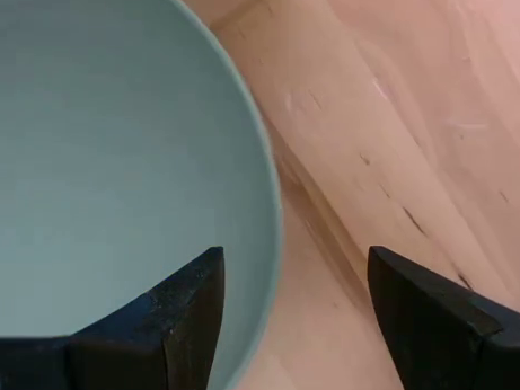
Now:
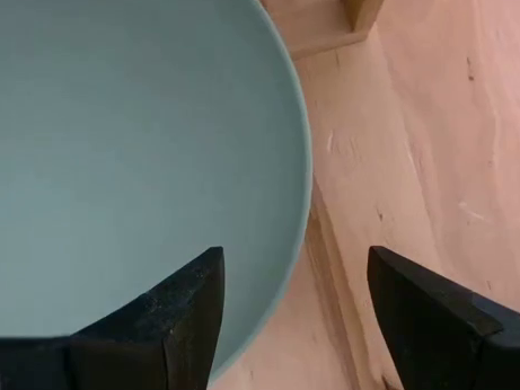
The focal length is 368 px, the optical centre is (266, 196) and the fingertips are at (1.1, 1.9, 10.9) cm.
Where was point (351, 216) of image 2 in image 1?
[336, 171]
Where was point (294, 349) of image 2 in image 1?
[318, 322]
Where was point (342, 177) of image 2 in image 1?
[313, 133]
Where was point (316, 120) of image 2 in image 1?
[266, 84]
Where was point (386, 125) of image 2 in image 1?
[341, 62]
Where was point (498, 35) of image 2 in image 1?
out of view
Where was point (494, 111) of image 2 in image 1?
[456, 5]
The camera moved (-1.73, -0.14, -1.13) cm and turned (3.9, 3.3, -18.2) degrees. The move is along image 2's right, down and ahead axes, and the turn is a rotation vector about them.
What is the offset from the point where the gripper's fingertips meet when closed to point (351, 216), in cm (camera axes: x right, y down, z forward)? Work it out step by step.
In image 1: (336, 171)
Lens distortion: small
Without the rotation = (336, 171) rotated by (-3.9, -3.3, 18.2) degrees = (315, 215)
Disparity in x = 315 - 351 = -36 px
Pixels from centre = 315 - 266 = 49 px
Depth = (focal length · move right - pixels from centre · move ahead) / disparity = (368 · (-1.73) - 49 · (-1.13)) / (-36) = (-636.64 - (-55.37)) / (-36) = -581.27 / (-36) = 16.1 cm
Right of the camera = (x - centre x) · depth / focal length = (351 - 266) · 16.1 / 368 = 3.7 cm
Down from the camera = (y - centre y) · depth / focal length = (216 - 196) · 16.1 / 368 = 0.9 cm
From the fingertips = (right, down, depth) - fingertips = (3.7, 0.9, 16.1) - (1.1, 1.9, 10.9) = (2.6, -1.0, 5.2) cm
Between the fingers? no
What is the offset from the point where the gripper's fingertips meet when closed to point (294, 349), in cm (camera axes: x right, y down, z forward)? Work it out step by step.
In image 1: (318, 322)
Lens distortion: small
Without the rotation = (318, 322) rotated by (-3.9, -3.3, 18.2) degrees = (251, 357)
Disparity in x = 251 - 294 = -43 px
Pixels from centre = 251 - 266 = -15 px
Depth = (focal length · move right - pixels from centre · move ahead) / disparity = (368 · (-1.73) - (-15) · (-1.13)) / (-43) = (-636.64 - 16.95) / (-43) = -653.59 / (-43) = 15.2 cm
Right of the camera = (x - centre x) · depth / focal length = (294 - 266) · 15.2 / 368 = 1.2 cm
Down from the camera = (y - centre y) · depth / focal length = (349 - 196) · 15.2 / 368 = 6.3 cm
From the fingertips = (right, down, depth) - fingertips = (1.2, 6.3, 15.2) - (1.1, 1.9, 10.9) = (0.1, 4.4, 4.3) cm
Between the fingers? no
